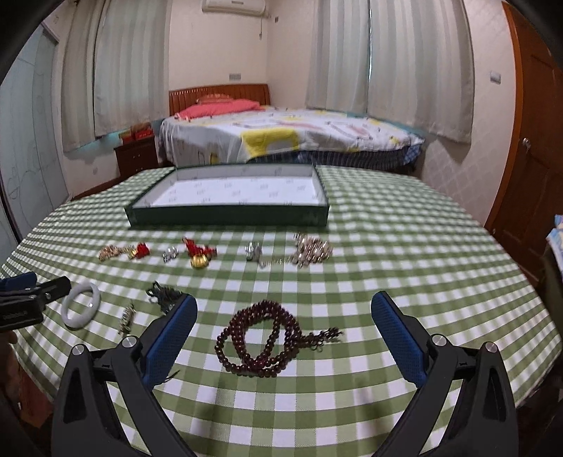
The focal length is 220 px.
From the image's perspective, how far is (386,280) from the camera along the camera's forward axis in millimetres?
219

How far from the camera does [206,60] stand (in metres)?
1.898

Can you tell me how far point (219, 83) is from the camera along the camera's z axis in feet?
7.125

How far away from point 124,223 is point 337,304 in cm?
37.8

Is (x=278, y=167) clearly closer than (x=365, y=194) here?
No

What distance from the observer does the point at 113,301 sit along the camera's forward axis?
181 millimetres

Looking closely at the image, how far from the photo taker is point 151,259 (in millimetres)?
243

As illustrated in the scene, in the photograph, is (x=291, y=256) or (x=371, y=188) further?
(x=371, y=188)

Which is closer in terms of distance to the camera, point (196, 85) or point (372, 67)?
point (372, 67)

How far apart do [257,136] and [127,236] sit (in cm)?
50.8

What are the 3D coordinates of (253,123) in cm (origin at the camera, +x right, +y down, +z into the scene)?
(-13.1, -48.0, 83.1)

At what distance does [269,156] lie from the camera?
69.1cm

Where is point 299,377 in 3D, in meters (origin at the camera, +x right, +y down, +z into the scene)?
(0.011, 0.106, 0.138)

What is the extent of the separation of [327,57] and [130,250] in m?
2.300

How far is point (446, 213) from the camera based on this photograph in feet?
1.173

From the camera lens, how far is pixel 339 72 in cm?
154.5

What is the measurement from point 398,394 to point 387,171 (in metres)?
1.351
